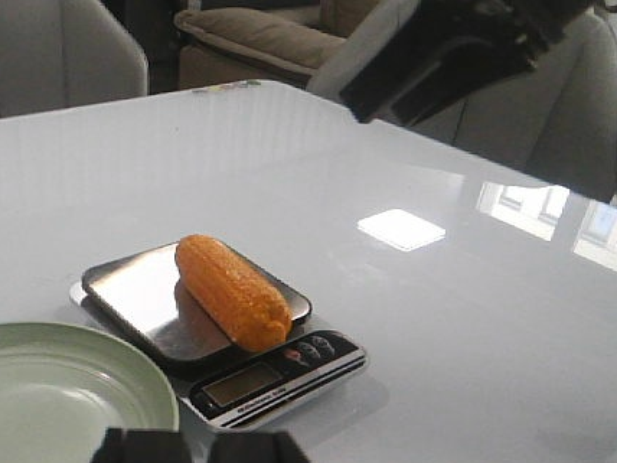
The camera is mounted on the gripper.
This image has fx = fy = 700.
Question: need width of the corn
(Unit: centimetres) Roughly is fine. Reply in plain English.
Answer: Edge to edge, the corn spans 5 centimeters.

